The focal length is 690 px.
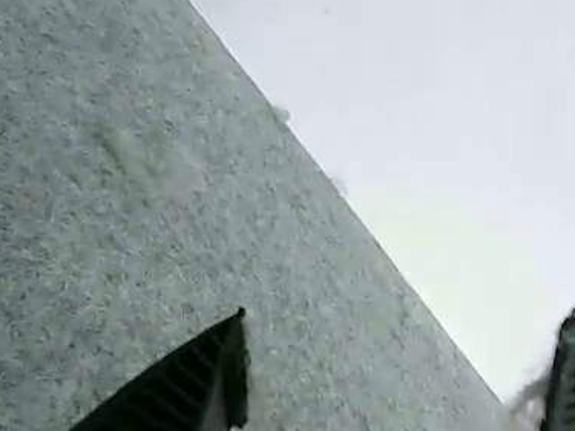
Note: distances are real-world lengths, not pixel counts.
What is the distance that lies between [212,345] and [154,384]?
0.054 ft

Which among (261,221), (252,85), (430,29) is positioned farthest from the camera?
(252,85)

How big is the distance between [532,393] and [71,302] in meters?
0.41

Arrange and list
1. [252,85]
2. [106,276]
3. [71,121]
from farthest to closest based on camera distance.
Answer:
[252,85]
[71,121]
[106,276]

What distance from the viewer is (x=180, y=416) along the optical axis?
0.331ft

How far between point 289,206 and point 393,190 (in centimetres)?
9.8

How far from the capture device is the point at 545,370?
522mm

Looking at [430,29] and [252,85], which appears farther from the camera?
[252,85]

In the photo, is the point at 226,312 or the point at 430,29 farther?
the point at 430,29

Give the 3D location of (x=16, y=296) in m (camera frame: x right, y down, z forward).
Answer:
(-0.090, 0.027, 0.230)

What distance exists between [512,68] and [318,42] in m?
0.12

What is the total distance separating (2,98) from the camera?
27.6cm

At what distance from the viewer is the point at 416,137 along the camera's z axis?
1.531 feet

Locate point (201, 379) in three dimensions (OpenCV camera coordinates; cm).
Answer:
(-1.4, 2.7, 11.2)

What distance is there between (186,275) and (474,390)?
29.6 centimetres

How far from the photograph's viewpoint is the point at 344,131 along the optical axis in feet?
1.57

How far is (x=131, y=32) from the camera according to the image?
0.38 meters

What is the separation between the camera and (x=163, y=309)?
28.5 centimetres

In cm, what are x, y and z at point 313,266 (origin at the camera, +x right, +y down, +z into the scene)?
(1.6, 3.0, 41.2)

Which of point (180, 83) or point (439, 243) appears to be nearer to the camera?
point (180, 83)

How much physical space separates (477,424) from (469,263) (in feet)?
0.37

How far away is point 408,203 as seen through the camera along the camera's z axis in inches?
19.28

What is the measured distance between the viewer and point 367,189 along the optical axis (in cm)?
49.3
